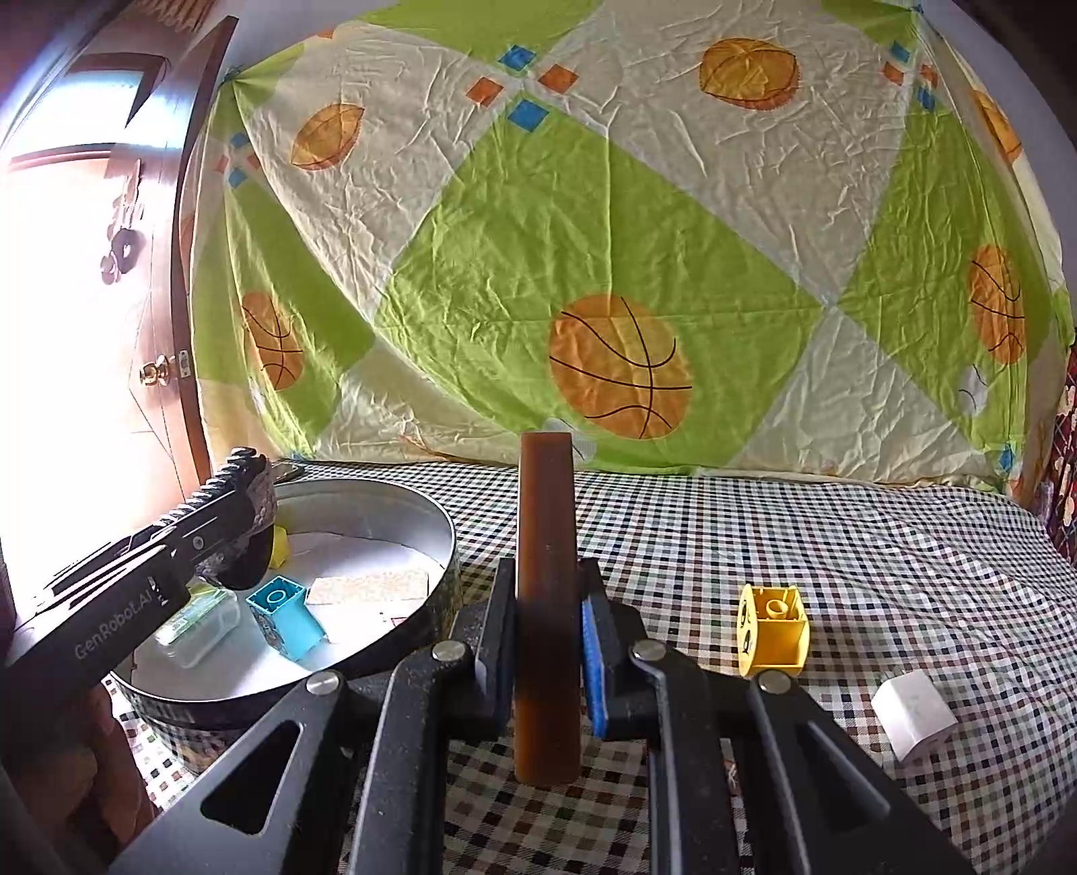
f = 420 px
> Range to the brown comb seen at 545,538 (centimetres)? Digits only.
10.8
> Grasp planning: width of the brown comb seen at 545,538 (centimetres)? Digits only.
1.6
